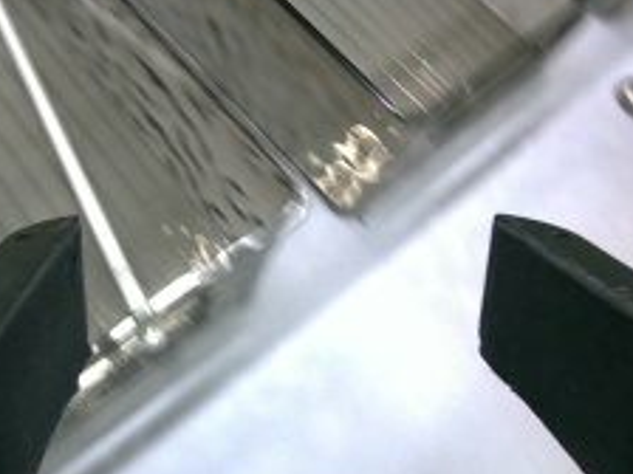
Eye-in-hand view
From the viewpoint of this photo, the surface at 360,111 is 21 cm away.
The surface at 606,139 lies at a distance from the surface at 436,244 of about 11 cm.
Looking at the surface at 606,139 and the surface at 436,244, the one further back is the surface at 606,139.
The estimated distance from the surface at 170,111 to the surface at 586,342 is 21 cm.
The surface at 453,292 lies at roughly 26 cm from the camera.
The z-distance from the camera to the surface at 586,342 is 8 cm.
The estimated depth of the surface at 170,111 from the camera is 26 cm.
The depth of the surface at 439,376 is 25 cm.
